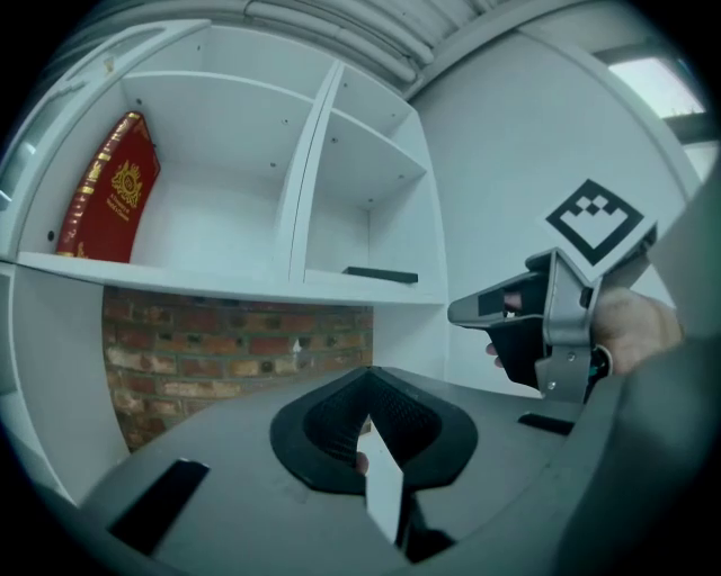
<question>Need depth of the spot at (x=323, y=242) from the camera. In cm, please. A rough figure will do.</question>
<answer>45 cm.</answer>
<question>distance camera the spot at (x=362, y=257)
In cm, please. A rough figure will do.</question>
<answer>51 cm.</answer>
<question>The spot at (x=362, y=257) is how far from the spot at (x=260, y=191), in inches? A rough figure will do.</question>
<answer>13 in.</answer>
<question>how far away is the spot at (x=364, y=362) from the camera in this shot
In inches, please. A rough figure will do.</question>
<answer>22 in.</answer>
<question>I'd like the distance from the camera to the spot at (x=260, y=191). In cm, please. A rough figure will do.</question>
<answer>35 cm.</answer>
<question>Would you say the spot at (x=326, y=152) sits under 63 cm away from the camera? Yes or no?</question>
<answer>Yes.</answer>
